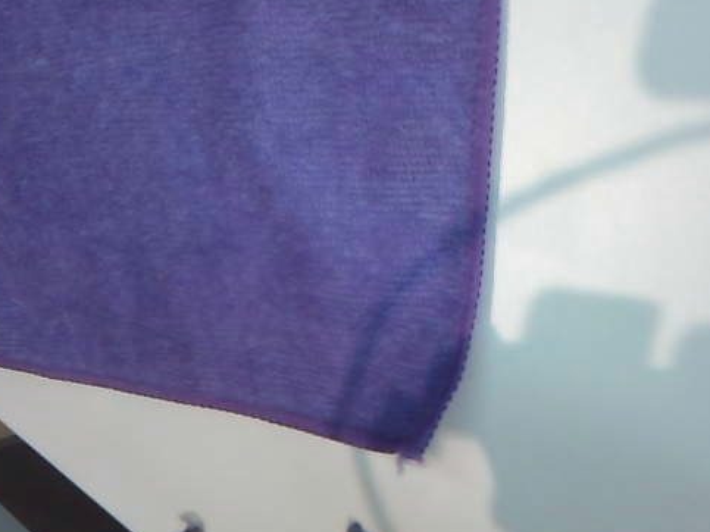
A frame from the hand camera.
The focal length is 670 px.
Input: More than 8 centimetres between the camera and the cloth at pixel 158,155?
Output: yes
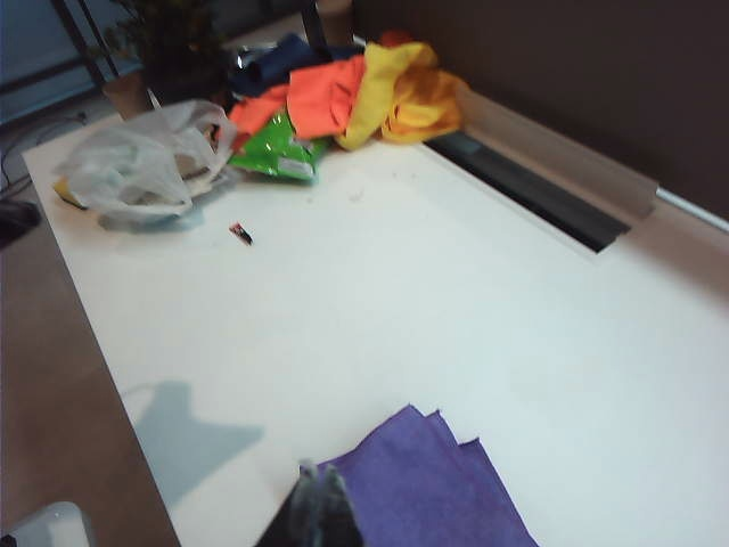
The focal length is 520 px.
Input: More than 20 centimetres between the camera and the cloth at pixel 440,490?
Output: yes
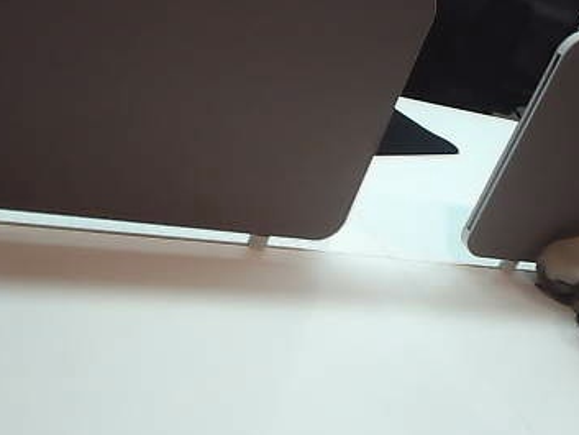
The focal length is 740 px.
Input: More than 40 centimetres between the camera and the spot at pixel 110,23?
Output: yes
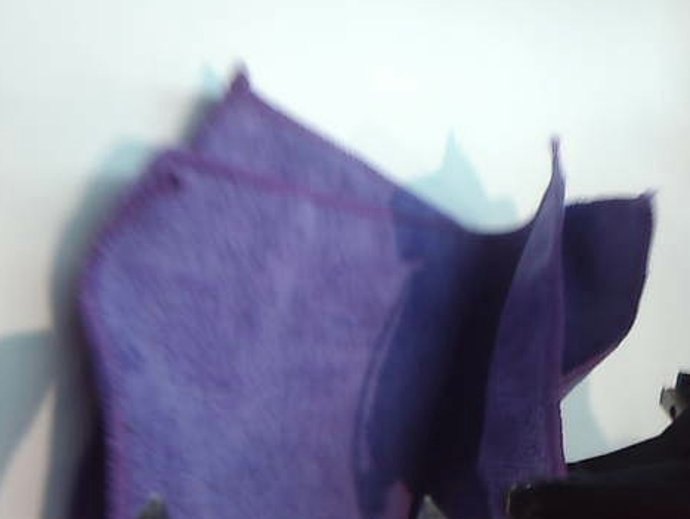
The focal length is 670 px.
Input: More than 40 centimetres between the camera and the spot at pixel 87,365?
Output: no
